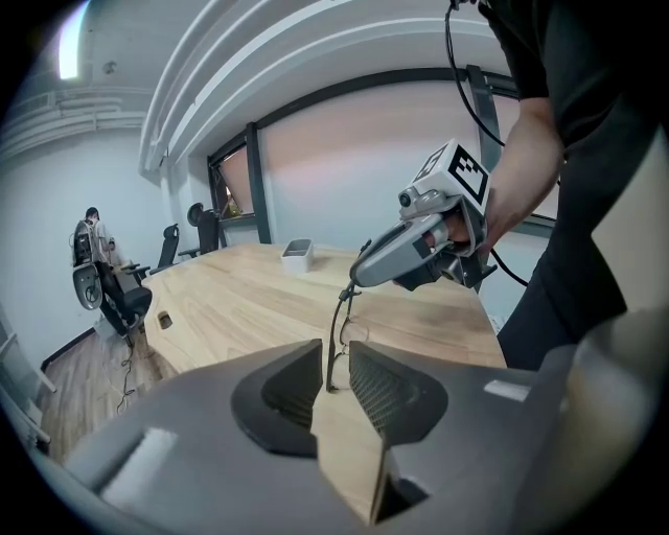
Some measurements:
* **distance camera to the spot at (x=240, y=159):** 140 centimetres
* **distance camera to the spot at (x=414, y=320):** 28 centimetres
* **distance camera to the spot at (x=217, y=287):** 46 centimetres
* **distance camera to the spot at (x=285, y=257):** 51 centimetres
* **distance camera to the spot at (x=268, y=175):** 128 centimetres
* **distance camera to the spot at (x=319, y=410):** 15 centimetres
